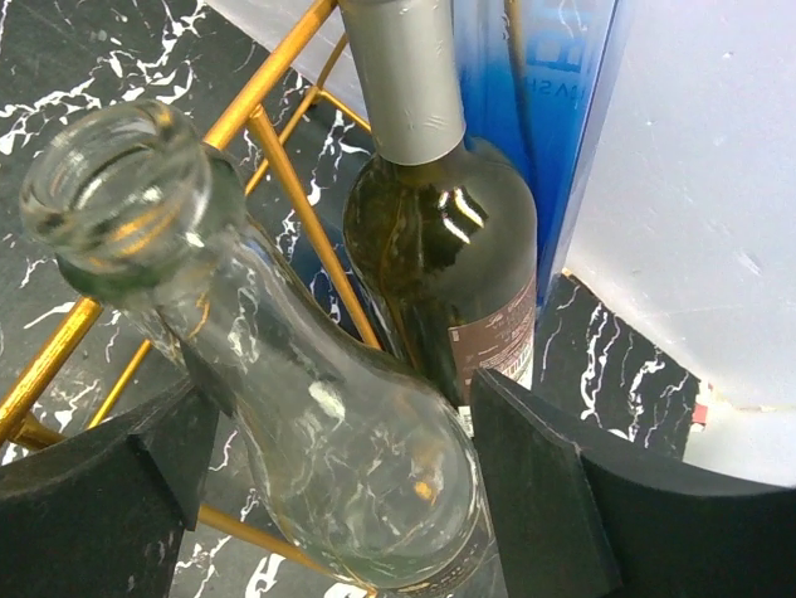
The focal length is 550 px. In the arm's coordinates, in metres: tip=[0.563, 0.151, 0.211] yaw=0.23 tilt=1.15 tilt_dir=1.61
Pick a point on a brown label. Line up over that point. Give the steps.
Brown label: pixel (489, 340)
Spot straight below the gripper: (344, 377)
Offset right in the image: about 0.079 m
Offset up in the image: about 0.022 m
Image right, in the arm's axes = (cos(yaw), sin(yaw)) = (cos(0.23), sin(0.23)) = (0.974, 0.228)
Image up, in the arm's axes = (-sin(yaw), cos(yaw)) = (-0.228, 0.974)
Move = offset right * image right + offset up * image up = 0.079 * (0.974, 0.228) + 0.022 * (-0.228, 0.974) = (0.072, 0.039) m
Target = tip + move = (0.563, 0.151) + (0.072, 0.039) = (0.635, 0.190) m
Length of the move = sqrt(0.072^2 + 0.039^2) = 0.082 m
Lined up to begin with (within 0.02 m)? 0.082 >= 0.02, so no
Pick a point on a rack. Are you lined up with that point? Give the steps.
Rack: pixel (11, 424)
Spot straight below the gripper: (344, 377)
Offset right in the image: about -0.074 m
Offset up in the image: about -0.013 m
Image right, in the arm's axes = (cos(yaw), sin(yaw)) = (cos(0.23), sin(0.23)) = (0.974, 0.228)
Image up, in the arm's axes = (-sin(yaw), cos(yaw)) = (-0.228, 0.974)
Move = offset right * image right + offset up * image up = -0.074 * (0.974, 0.228) + (-0.013) * (-0.228, 0.974) = (-0.069, -0.030) m
Target = tip + move = (0.563, 0.151) + (-0.069, -0.030) = (0.494, 0.121) m
Length of the move = sqrt((-0.069)^2 + (-0.030)^2) = 0.075 m
Lined up (within 0.02 m)? 0.075 >= 0.02, so no
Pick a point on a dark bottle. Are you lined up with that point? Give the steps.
Dark bottle: pixel (442, 208)
Spot straight below the gripper: (344, 377)
Offset right in the image: about 0.037 m
Offset up in the image: about 0.057 m
Image right, in the arm's axes = (cos(yaw), sin(yaw)) = (cos(0.23), sin(0.23)) = (0.974, 0.228)
Image up, in the arm's axes = (-sin(yaw), cos(yaw)) = (-0.228, 0.974)
Move = offset right * image right + offset up * image up = 0.037 * (0.974, 0.228) + 0.057 * (-0.228, 0.974) = (0.023, 0.064) m
Target = tip + move = (0.563, 0.151) + (0.023, 0.064) = (0.586, 0.215) m
Length of the move = sqrt(0.023^2 + 0.064^2) = 0.068 m
Lined up (within 0.02 m)? 0.068 >= 0.02, so no
